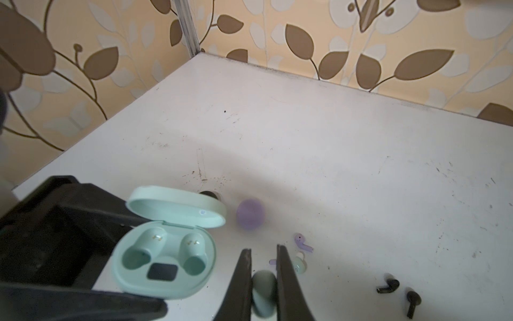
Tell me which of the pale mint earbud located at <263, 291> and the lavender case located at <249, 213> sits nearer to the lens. pale mint earbud
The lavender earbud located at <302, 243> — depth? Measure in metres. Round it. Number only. 0.30
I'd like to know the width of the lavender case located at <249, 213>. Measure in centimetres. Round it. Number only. 5
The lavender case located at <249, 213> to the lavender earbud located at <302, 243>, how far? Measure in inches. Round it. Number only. 4
